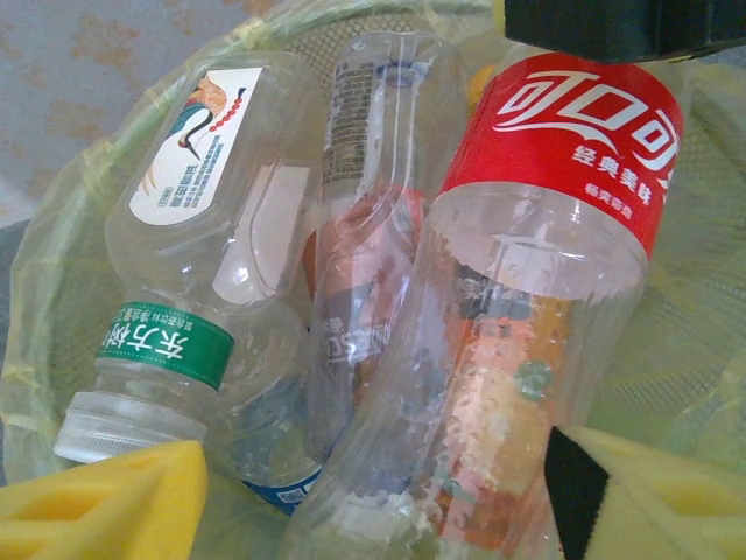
Operator: How far do the fingertips need to slide left or right to match up with the green-labelled bottle at (199, 233)?
Robot: 2.3 in to the left.
Operator: Is the green-labelled bottle at (199, 233) beyond where the jaws end up after a 2 in advance along their pointing direction?
Robot: Yes.
Operator: What's the tool-frame vertical offset between the gripper's line and the green-labelled bottle at (199, 233)?
Robot: 0.8 in up.
